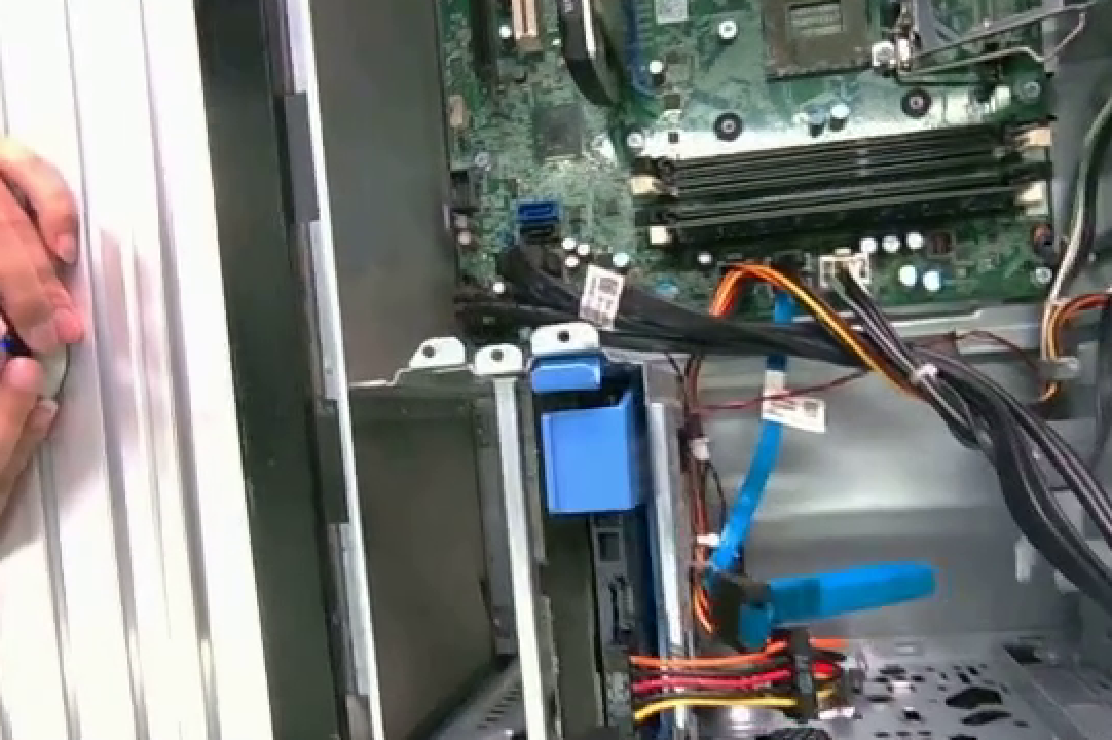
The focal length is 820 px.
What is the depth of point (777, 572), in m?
0.366
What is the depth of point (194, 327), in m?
0.399
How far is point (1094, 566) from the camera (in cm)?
22.4
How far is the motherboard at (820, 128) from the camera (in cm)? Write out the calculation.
True span ≈ 24.4 cm
Opposite edges: (449, 128), (1047, 128)
Span in the image = 1047 - 449 = 598 px
Depth = focal length × true span / span in the image = 820 × 24.4 / 598 = 33.5 cm
